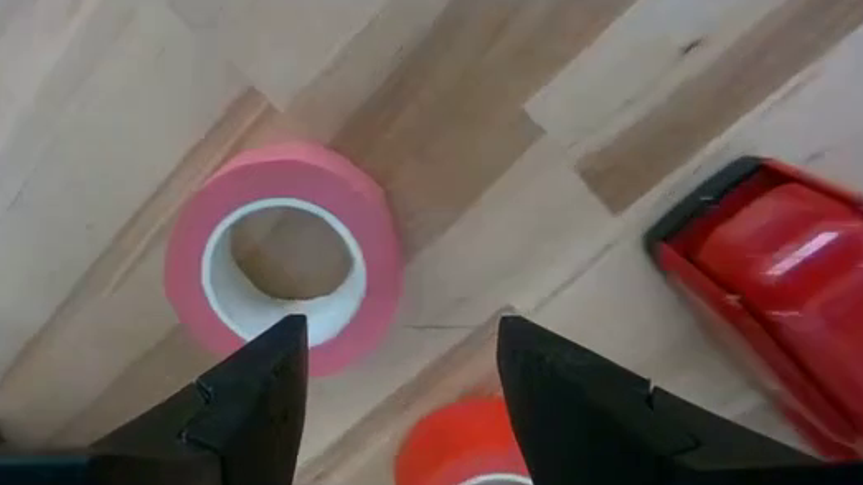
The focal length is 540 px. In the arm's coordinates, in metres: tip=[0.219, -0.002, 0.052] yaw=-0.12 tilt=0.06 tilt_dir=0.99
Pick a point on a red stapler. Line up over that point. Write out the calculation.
Red stapler: pixel (768, 304)
Going straight down, the gripper lands at: (390, 296)
Offset right in the picture ≈ 0.083 m
Offset up in the picture ≈ 0.004 m
Picture right, in the arm's axes = (cos(yaw), sin(yaw)) = (cos(-0.12), sin(-0.12)) = (0.993, -0.120)
Picture up, in the arm's axes = (-sin(yaw), cos(yaw)) = (0.120, 0.993)
Move = offset right * picture right + offset up * picture up = 0.083 * (0.993, -0.120) + 0.004 * (0.120, 0.993) = (0.083, -0.006) m
New position = tip + move = (0.219, -0.002) + (0.083, -0.006) = (0.302, -0.008) m
Distance to move = sqrt(0.083^2 + (-0.006)^2) = 0.083 m
Lined up to begin with (within 0.02 m)? 0.083 >= 0.02, so no
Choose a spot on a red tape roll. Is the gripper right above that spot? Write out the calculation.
Red tape roll: pixel (471, 469)
Going straight down, the gripper lands at: (390, 296)
Offset right in the picture ≈ 0.025 m
Offset up in the picture ≈ -0.057 m
Picture right, in the arm's axes = (cos(yaw), sin(yaw)) = (cos(-0.12), sin(-0.12)) = (0.993, -0.120)
Picture up, in the arm's axes = (-sin(yaw), cos(yaw)) = (0.120, 0.993)
Move = offset right * picture right + offset up * picture up = 0.025 * (0.993, -0.120) + (-0.057) * (0.120, 0.993) = (0.018, -0.060) m
New position = tip + move = (0.219, -0.002) + (0.018, -0.060) = (0.237, -0.062) m
Distance to move = sqrt(0.018^2 + (-0.060)^2) = 0.063 m
Lined up (within 0.02 m)? 0.063 >= 0.02, so no
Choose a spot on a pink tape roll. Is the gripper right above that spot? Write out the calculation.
Pink tape roll: pixel (287, 254)
Going straight down, the gripper lands at: (390, 296)
Offset right in the picture ≈ -0.029 m
Offset up in the picture ≈ 0.004 m
Picture right, in the arm's axes = (cos(yaw), sin(yaw)) = (cos(-0.12), sin(-0.12)) = (0.993, -0.120)
Picture up, in the arm's axes = (-sin(yaw), cos(yaw)) = (0.120, 0.993)
Move = offset right * picture right + offset up * picture up = -0.029 * (0.993, -0.120) + 0.004 * (0.120, 0.993) = (-0.028, 0.007) m
New position = tip + move = (0.219, -0.002) + (-0.028, 0.007) = (0.191, 0.005) m
Distance to move = sqrt((-0.028)^2 + 0.007^2) = 0.029 m
Lined up (within 0.02 m)? 0.029 >= 0.02, so no
